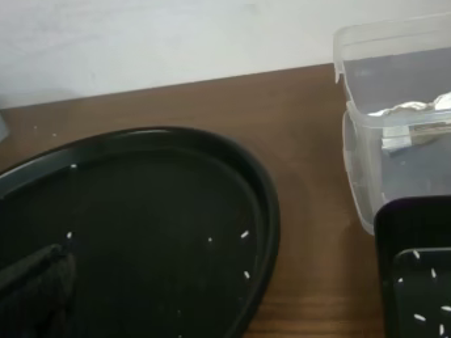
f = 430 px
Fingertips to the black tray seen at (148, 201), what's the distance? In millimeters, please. 332
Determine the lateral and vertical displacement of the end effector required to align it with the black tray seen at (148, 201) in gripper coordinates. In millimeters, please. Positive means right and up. (-120, -171)
